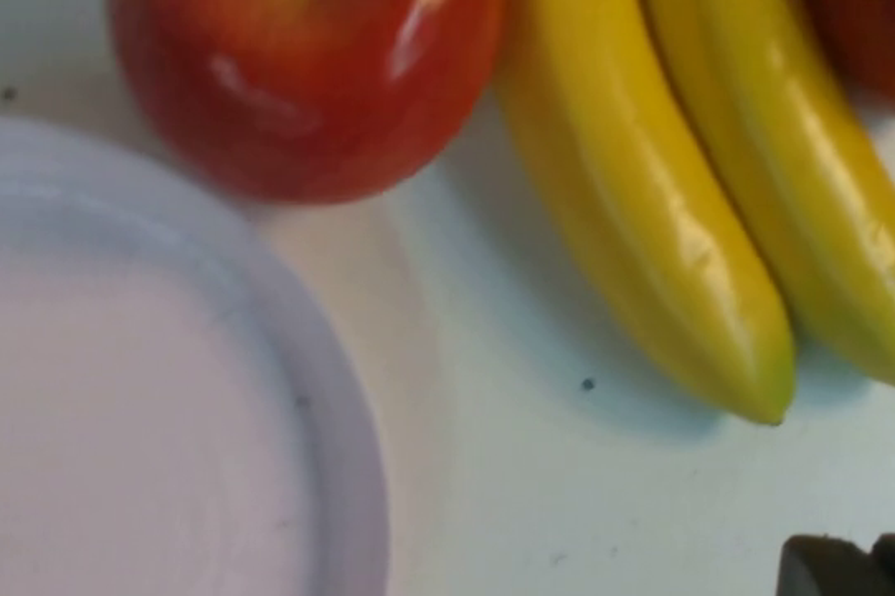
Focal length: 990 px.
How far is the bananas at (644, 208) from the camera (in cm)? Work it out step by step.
True span: about 3.8 cm
Opposite edges: (568, 245), (714, 175)
Apparent span = sqrt((714 - 568)^2 + (245 - 175)^2) = 162 px
Depth = focal length * true span / apparent span = 990 * 3.8 / 162 = 23.2 cm
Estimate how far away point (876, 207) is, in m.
0.24
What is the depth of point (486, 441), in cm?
26.3
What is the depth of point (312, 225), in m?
0.26
